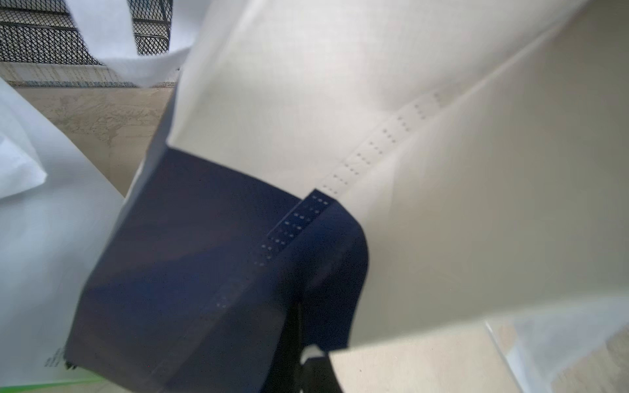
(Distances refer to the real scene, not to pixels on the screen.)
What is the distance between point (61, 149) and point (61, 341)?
9.9 centimetres

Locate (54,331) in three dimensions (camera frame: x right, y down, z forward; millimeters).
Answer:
(-127, 67, 112)

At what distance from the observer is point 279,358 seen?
0.066 meters

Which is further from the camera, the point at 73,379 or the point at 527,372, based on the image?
the point at 527,372

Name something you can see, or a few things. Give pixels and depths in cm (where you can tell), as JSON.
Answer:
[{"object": "navy cloth", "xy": [221, 272]}, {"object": "white panel", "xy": [341, 102], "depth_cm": 5.1}]

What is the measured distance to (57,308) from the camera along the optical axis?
0.114 metres

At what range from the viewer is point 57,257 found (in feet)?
0.387

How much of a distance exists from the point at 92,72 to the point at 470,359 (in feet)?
2.201

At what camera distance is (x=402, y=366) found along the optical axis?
8.80 inches

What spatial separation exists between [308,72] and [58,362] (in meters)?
0.178

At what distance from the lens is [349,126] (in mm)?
55

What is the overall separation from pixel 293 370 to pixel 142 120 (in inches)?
16.78

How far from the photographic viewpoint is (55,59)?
1.139 ft

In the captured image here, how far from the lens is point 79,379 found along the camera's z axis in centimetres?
12.6

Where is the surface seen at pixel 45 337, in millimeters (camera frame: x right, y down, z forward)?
(-127, 67, 107)

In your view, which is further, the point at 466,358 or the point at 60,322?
the point at 466,358

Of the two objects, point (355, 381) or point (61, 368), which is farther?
point (355, 381)

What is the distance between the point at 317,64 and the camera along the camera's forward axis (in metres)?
0.046
